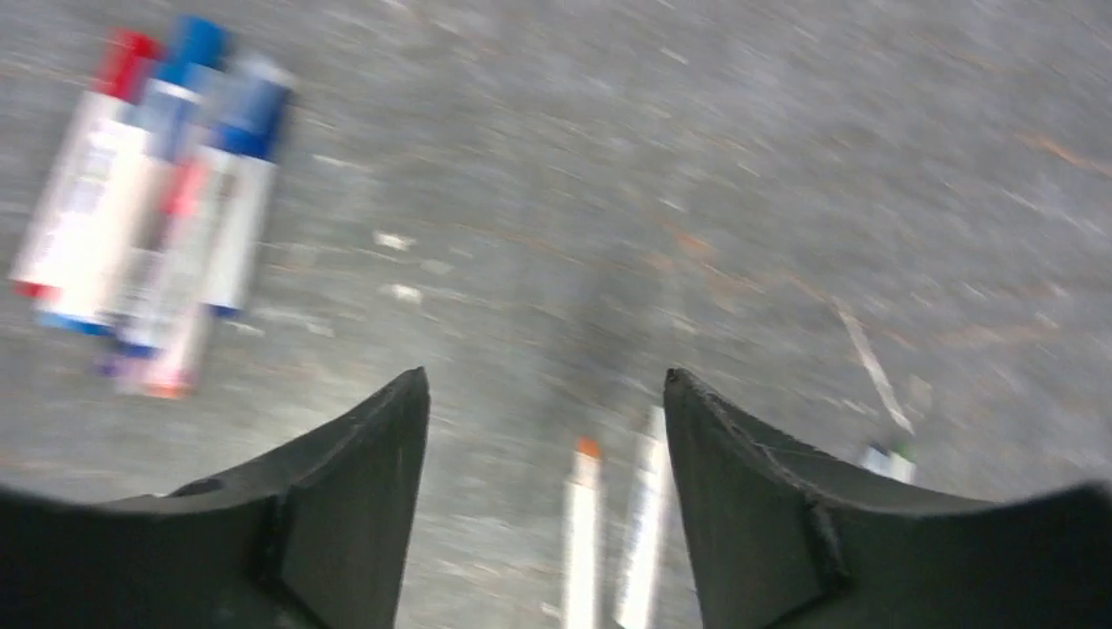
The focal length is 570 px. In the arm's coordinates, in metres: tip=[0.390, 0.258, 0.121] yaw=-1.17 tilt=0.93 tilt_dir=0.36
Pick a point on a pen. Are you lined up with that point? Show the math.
Pen: pixel (133, 49)
Spot straight below the gripper: (537, 363)
Gap right in the image: about -0.177 m
Gap up in the image: about 0.137 m
Image right, in the arm's axes = (cos(yaw), sin(yaw)) = (cos(-1.17), sin(-1.17)) = (0.390, -0.921)
Image up, in the arm's axes = (-sin(yaw), cos(yaw)) = (0.921, 0.390)
Move = gap right * image right + gap up * image up = -0.177 * (0.390, -0.921) + 0.137 * (0.921, 0.390) = (0.057, 0.216) m
Target = tip + move = (0.390, 0.258) + (0.057, 0.216) = (0.447, 0.474) m
Distance to move = sqrt(0.057^2 + 0.216^2) = 0.223 m
Lined up (within 0.02 m)? 0.223 >= 0.02, so no
